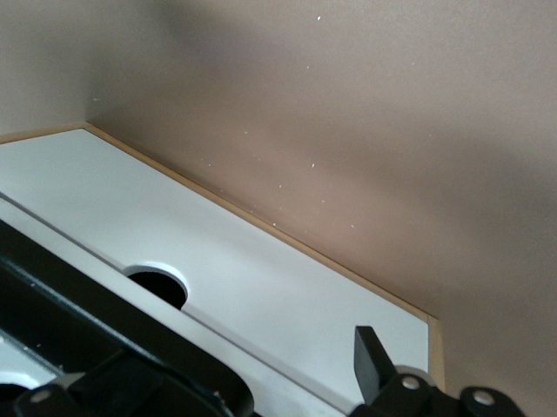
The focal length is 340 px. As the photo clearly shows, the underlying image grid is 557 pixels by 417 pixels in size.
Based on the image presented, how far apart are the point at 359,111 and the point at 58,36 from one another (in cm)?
25.1

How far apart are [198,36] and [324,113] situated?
0.102 metres

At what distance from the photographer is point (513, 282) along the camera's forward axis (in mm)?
217

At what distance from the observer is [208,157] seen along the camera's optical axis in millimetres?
264

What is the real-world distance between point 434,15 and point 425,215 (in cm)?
11.7

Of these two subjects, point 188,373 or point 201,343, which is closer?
point 188,373

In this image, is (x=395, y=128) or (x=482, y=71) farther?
(x=395, y=128)

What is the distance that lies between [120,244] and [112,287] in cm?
4.1

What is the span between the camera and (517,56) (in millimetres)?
172

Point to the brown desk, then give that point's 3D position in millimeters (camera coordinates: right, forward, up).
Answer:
(348, 114), at (43, 213, 61)

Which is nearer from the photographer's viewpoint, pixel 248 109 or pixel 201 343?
pixel 201 343

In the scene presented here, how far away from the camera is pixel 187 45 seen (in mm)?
234

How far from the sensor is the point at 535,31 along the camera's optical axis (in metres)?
0.166

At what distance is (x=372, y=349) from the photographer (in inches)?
4.89

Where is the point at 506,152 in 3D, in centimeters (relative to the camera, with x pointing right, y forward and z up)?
(12.9, 19.0, 3.3)

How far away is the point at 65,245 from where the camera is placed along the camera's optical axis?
171 millimetres

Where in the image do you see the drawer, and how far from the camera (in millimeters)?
(260,286), 205 millimeters

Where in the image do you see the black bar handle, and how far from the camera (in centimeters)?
[104, 340], 12.7 centimeters

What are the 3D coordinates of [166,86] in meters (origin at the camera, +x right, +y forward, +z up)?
(-0.086, 0.253, 0.093)

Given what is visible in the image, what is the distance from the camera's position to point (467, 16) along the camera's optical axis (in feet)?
0.566
